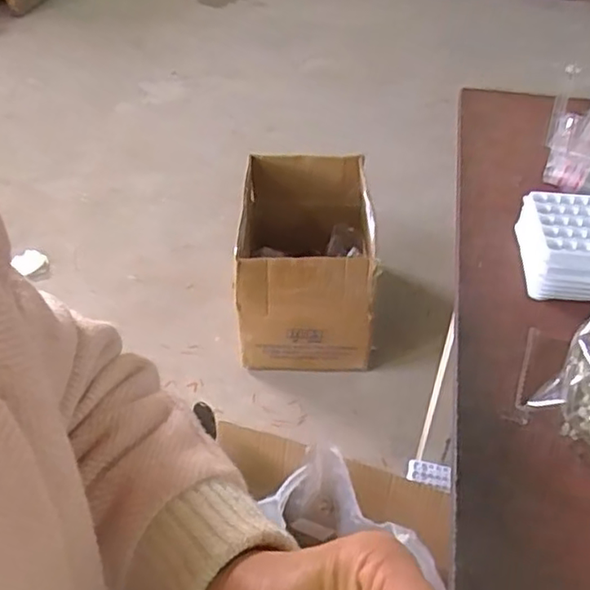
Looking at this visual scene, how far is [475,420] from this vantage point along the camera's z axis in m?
0.429

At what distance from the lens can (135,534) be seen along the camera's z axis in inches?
11.98

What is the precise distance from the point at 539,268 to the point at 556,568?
0.227 m

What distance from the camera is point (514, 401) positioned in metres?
0.435

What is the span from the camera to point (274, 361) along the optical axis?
131.9 cm

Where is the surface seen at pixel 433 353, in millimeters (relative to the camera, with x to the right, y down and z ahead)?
(305, 127, 1366)

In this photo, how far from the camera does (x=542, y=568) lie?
1.179 feet

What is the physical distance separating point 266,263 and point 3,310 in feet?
3.007

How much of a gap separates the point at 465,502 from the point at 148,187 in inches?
64.44

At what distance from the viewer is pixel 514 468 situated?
406 mm

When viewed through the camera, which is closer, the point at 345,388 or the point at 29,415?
the point at 29,415

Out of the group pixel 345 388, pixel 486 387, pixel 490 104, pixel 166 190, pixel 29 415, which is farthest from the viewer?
pixel 166 190

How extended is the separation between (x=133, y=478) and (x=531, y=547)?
23.2cm

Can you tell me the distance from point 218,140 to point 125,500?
178.0 centimetres

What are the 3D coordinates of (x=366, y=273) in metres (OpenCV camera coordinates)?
(0.136, -0.042, 1.169)

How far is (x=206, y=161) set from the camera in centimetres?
191.4

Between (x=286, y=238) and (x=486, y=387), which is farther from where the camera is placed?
(x=286, y=238)

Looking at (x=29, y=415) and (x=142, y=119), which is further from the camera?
(x=142, y=119)

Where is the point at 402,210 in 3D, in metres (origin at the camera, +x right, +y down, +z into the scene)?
(0.306, -0.243, 1.747)

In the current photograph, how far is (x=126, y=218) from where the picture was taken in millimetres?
1781

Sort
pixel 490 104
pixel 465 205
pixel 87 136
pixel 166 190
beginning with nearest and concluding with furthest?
pixel 465 205 → pixel 490 104 → pixel 166 190 → pixel 87 136

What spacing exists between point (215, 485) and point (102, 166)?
1.834 m

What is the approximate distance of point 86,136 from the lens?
211.4cm
